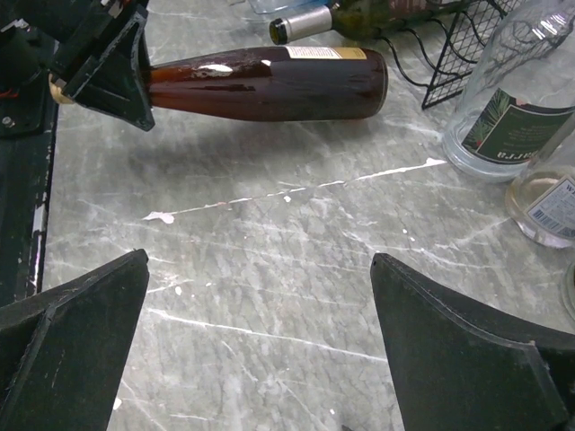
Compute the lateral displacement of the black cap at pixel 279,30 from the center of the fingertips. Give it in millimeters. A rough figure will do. 13 millimeters to the right
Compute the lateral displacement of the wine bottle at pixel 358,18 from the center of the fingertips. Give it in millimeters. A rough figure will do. 105 millimeters to the right
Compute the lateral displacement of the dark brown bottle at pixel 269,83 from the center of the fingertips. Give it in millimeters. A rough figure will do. 2 millimeters to the right
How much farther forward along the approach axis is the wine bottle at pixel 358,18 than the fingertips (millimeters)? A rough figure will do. 381 millimeters
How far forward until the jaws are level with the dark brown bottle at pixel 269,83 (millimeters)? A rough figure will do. 252 millimeters
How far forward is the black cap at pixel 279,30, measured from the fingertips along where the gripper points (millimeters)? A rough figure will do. 356 millimeters
